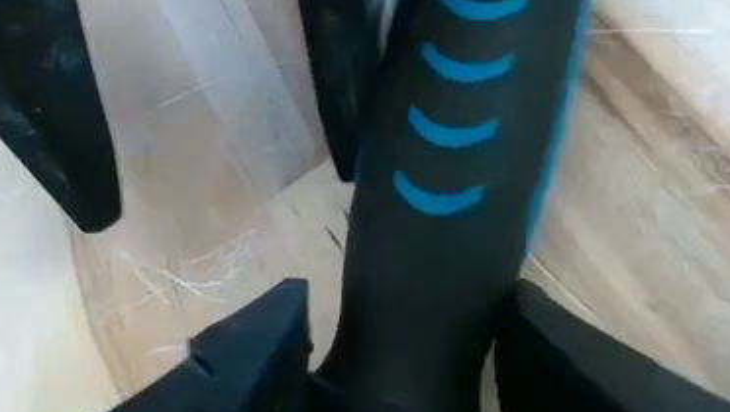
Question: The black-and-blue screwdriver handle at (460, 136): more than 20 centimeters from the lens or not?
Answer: no

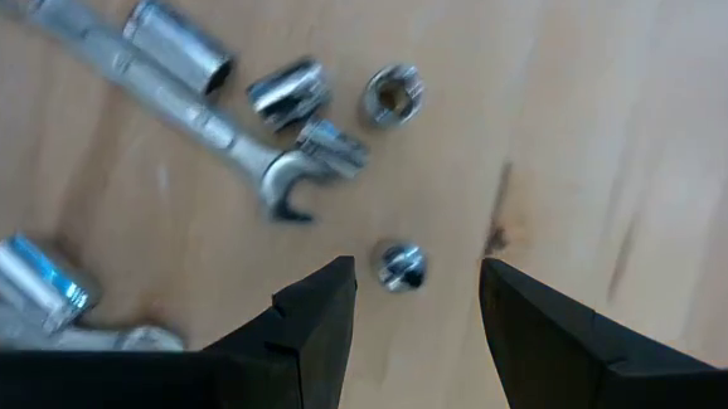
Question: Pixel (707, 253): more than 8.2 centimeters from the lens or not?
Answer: yes

